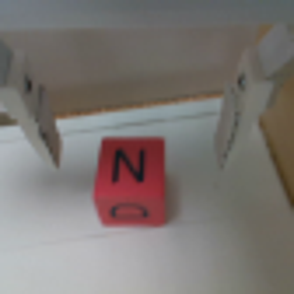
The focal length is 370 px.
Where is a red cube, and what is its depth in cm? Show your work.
Pixel: (127, 180)
Edges: (129, 138), (129, 222)
Size in pixels = 222 - 138 = 84 px
Actual size ≈ 4.7 cm
Distance from the camera = focal length * actual size / size in pixels = 370 * 4.7 / 84 = 20.7 cm
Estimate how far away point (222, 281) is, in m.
0.197
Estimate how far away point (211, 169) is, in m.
0.238
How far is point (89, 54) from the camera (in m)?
0.335
